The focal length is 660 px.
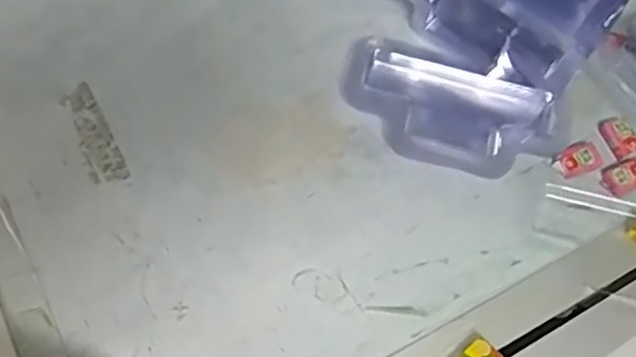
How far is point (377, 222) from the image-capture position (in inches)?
15.21

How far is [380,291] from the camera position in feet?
1.204

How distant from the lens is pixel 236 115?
16.38 inches

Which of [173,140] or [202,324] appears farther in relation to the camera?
[173,140]

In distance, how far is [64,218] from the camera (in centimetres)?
37.1

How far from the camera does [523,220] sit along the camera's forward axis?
39.4 cm

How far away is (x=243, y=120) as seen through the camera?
0.414m

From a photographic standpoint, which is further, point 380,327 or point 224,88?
point 224,88

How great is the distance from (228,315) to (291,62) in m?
0.172

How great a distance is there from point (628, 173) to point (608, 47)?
100mm

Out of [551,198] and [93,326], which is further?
[551,198]

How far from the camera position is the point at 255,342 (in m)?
0.347

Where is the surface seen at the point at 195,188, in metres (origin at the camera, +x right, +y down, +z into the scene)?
(-0.073, 0.006, 0.392)

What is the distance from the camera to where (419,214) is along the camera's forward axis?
391 millimetres

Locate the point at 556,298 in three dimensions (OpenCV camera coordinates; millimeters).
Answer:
(134, 68, 372)

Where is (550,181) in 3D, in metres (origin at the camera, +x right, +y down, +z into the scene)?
(0.143, 0.002, 0.406)

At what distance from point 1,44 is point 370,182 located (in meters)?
0.255

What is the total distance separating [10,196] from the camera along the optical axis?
375 millimetres

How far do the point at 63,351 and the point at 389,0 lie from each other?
30.5cm

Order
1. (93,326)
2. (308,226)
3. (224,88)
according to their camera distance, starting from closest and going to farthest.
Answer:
(93,326) < (308,226) < (224,88)

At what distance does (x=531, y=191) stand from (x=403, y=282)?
4.00 inches

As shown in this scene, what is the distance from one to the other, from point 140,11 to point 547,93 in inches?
10.64

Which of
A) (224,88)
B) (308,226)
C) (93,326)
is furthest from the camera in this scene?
(224,88)
